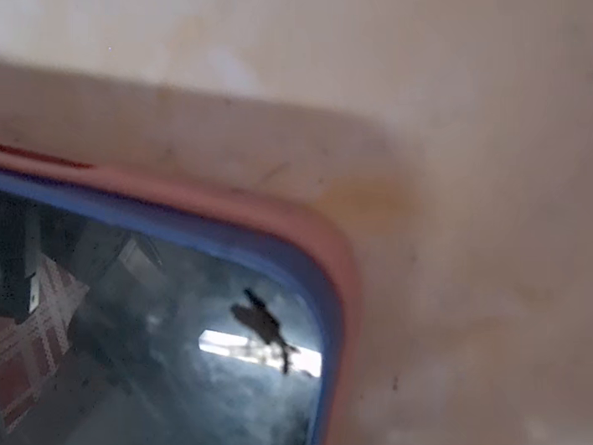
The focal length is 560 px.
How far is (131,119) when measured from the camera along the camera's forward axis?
0.09 m

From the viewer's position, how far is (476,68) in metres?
0.07

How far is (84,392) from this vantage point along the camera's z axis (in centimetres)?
8.7

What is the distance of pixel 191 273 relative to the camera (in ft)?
0.24

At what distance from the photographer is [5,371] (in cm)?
9.2

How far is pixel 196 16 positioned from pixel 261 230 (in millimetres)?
28

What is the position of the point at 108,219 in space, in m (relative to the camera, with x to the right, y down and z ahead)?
(-0.025, 0.000, 0.074)

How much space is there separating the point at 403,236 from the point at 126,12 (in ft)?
0.16

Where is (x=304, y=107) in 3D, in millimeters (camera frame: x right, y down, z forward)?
(1, -14, 78)

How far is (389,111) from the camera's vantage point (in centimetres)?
7.5

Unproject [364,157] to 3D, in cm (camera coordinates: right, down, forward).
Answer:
(0.9, -0.8, 7.8)

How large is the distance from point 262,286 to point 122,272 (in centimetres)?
2.1

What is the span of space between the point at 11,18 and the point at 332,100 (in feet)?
0.16

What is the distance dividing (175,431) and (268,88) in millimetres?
50

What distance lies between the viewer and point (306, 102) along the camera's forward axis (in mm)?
77

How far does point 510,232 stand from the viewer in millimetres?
76

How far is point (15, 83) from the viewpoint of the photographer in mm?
88
